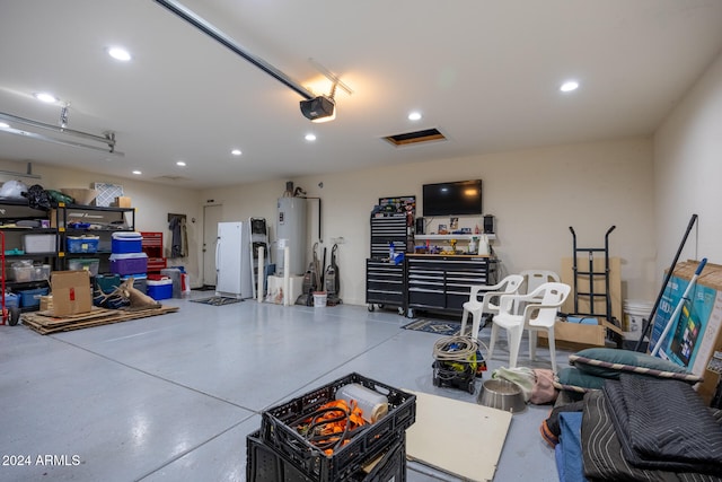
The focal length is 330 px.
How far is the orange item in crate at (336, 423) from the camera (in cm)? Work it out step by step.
Opposite edges: (308, 441), (356, 401)
Real size ≈ 23.8 cm
Size in pixels = √((356 − 308)² + (441 − 401)²) = 62 px
Distance from the camera = focal length × real size ÷ size in pixels = 330 × 23.8 ÷ 62 = 126.7 cm
